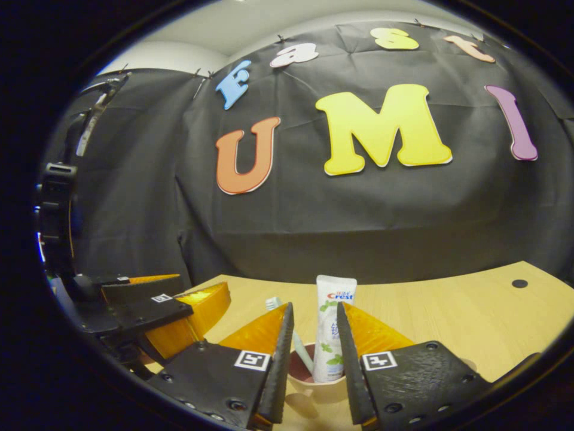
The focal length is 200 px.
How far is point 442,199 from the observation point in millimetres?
360

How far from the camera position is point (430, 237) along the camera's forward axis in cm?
38.8

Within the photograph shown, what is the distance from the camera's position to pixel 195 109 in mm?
902

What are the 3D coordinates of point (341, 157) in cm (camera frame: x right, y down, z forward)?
(15.1, -19.1, 51.0)

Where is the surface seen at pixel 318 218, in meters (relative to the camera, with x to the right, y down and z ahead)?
(0.091, 0.011, 0.544)

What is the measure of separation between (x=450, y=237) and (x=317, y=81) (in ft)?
2.396

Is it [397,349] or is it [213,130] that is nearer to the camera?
[397,349]

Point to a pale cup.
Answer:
[317,386]

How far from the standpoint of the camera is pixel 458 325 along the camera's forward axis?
0.182 meters

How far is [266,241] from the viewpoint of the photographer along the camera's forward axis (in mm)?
637

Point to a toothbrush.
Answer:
(302, 349)

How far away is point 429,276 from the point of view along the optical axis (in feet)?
1.305

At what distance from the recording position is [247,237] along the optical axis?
26.74 inches

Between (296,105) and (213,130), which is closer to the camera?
(296,105)

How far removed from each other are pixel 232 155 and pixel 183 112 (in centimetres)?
67.8

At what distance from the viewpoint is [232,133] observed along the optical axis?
2.454 feet

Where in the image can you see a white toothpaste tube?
[332, 329]

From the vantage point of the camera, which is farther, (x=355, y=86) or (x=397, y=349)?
(x=355, y=86)

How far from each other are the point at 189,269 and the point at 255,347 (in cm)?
103.8

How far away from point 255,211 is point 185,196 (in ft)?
1.517
